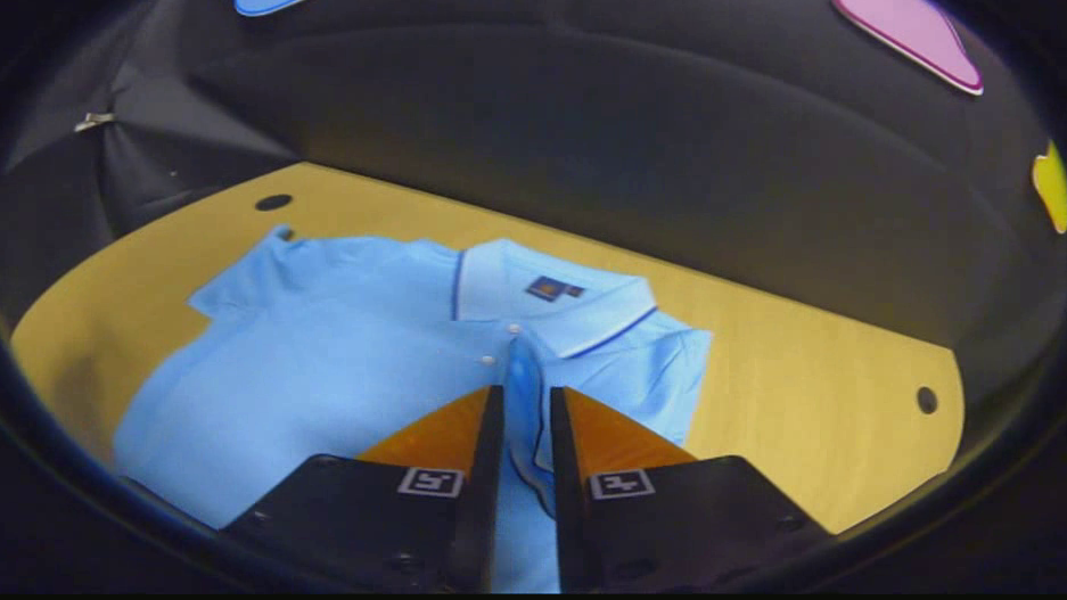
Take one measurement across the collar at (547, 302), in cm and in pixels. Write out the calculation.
True size: about 15.8 cm
Edge pixels: (455, 276), (632, 326)
Apparent size = sqrt((632 - 455)^2 + (326 - 276)^2) = 184 px
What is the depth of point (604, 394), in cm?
21.4
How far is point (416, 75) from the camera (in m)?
0.29
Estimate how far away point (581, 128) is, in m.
0.28
